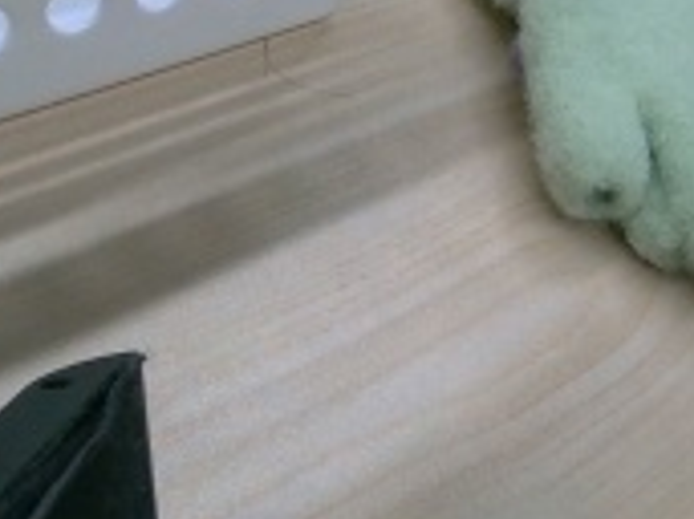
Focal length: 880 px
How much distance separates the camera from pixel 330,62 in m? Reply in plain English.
Around 0.182 m.
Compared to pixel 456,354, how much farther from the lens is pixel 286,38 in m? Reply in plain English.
Looks like 0.036 m.
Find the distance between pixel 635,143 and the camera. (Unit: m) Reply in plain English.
Roughly 0.160 m.
